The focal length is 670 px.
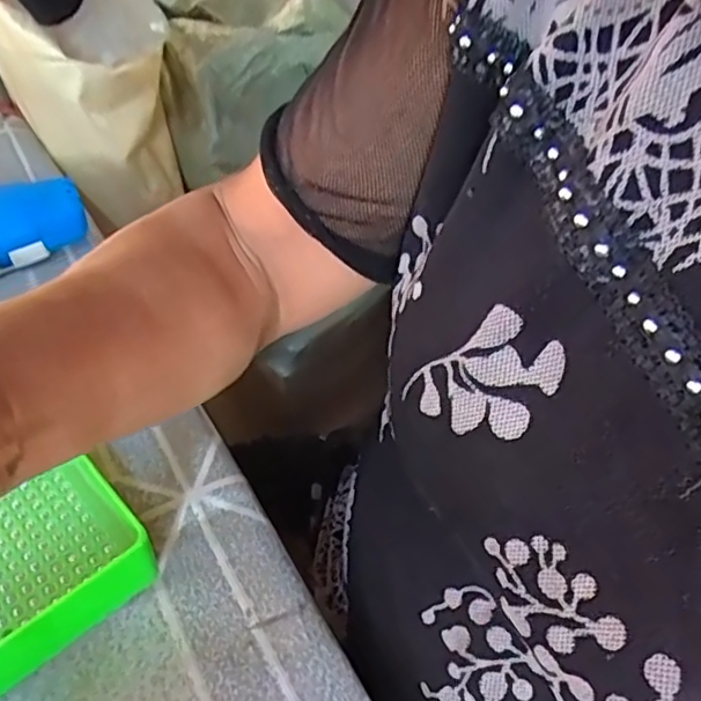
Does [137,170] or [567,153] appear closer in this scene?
[567,153]

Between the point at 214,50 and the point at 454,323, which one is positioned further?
the point at 214,50

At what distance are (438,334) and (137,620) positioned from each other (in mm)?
170

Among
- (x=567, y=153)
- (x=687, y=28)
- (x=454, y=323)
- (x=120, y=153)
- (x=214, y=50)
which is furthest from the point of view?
(x=214, y=50)

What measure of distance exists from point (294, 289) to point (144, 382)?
10.6cm

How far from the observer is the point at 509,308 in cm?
19.9

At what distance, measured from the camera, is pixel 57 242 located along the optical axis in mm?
423

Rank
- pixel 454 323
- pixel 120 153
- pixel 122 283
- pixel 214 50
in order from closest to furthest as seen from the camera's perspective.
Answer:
pixel 454 323 < pixel 122 283 < pixel 120 153 < pixel 214 50

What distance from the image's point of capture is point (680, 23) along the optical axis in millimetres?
166

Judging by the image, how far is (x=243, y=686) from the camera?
24.5 cm

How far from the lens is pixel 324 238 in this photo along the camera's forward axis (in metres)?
0.293

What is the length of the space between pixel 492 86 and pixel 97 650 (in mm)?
250

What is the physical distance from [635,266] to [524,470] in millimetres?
63

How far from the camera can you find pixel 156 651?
0.840ft

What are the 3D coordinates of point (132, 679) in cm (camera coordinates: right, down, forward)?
(-8.5, 12.8, 24.9)

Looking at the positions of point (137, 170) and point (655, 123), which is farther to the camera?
point (137, 170)

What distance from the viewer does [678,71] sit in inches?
6.61

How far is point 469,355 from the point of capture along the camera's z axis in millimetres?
207

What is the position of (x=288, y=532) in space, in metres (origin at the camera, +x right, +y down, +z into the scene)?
(-0.042, 0.122, 0.440)

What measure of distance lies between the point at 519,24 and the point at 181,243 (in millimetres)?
160

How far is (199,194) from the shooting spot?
32.8cm

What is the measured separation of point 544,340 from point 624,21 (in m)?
0.083

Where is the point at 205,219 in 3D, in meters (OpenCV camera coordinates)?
(-0.069, -0.062, 0.314)
